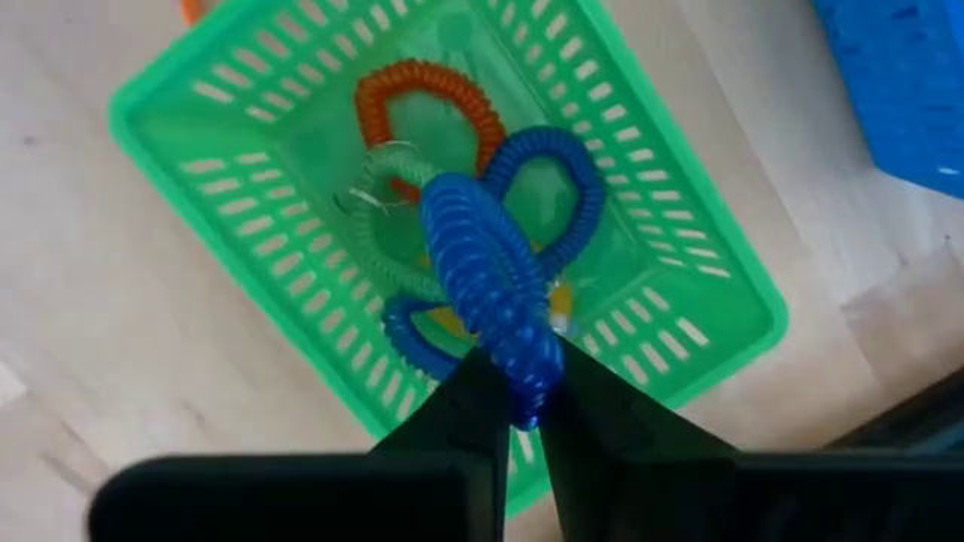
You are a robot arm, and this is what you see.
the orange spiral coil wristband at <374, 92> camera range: 16.2 centimeters.
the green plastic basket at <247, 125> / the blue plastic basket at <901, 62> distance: 19.8 centimeters.
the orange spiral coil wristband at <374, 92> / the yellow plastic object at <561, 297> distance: 9.6 centimeters.
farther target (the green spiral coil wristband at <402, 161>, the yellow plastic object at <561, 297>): The yellow plastic object.
